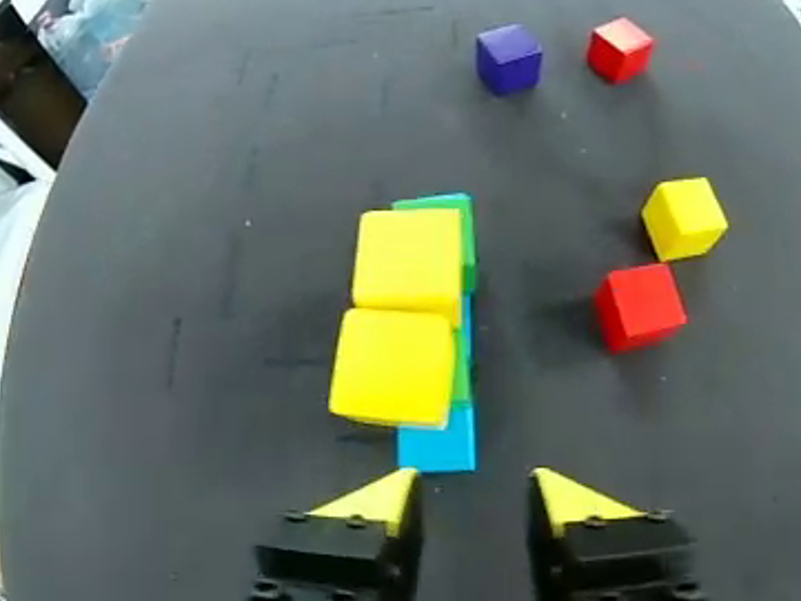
> how wide would u say the yellow cube near (396, 355) is
3.5 cm
> Which is the more distant of the purple cube near (509, 54) and the red cube near (637, 300)?
the purple cube
> Let me know the depth of the yellow cube near (396, 355).
13.3 cm
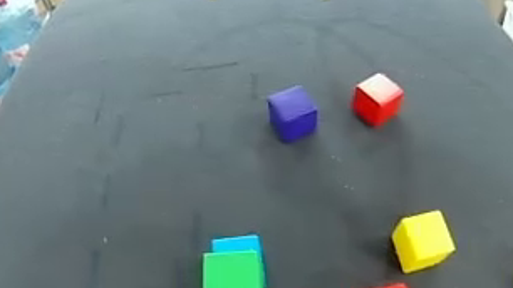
> how wide would u say the purple cube near (292, 111) is
3.9 cm
> Which is the more distant of the yellow cube near (423, 240) and the purple cube near (292, 111)?
the purple cube
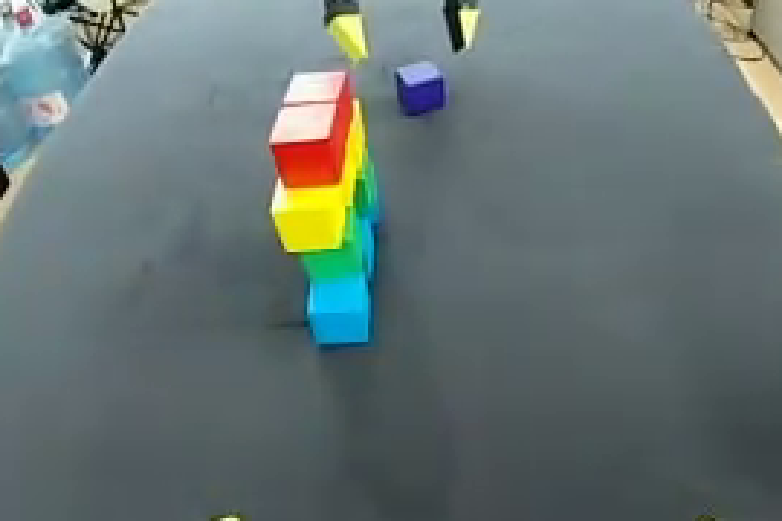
> how wide would u say the red cube near (311, 128) is
3.7 cm
> Which is the more distant of the red cube near (311, 128) and the purple cube near (421, 85)?
the purple cube
